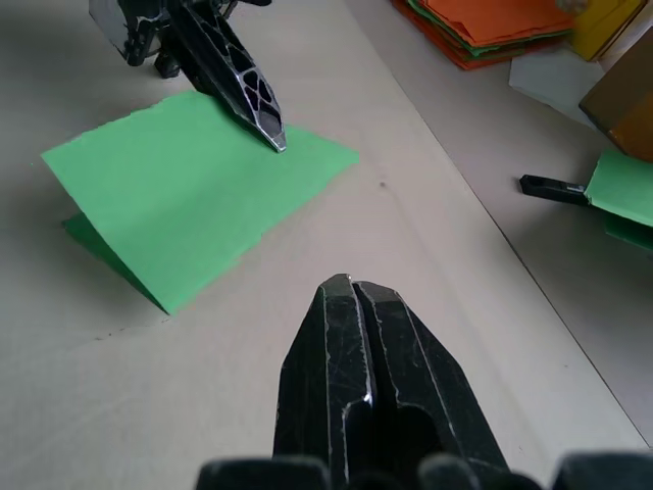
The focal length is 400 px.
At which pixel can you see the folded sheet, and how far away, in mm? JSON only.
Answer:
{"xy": [195, 199], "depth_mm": 181}

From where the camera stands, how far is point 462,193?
28.4cm

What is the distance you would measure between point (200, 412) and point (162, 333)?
39 mm

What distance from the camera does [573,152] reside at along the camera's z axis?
352mm

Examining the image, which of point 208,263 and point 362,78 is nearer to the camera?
point 208,263

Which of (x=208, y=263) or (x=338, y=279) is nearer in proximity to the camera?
(x=338, y=279)

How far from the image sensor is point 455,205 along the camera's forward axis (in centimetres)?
27.4

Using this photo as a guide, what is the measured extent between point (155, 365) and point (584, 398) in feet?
0.736

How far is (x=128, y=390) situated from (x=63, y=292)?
54 millimetres

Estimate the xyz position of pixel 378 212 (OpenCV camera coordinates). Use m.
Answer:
(0.032, -0.018, 0.249)

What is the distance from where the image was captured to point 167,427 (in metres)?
0.163

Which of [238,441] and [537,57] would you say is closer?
[238,441]

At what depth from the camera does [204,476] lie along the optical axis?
0.047m

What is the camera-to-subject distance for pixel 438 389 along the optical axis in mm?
61

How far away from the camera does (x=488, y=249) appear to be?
0.261 meters

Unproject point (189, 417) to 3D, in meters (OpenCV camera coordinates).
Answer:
(-0.058, 0.074, 0.167)

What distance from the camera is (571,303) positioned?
0.252 meters

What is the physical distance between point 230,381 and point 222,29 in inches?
6.62
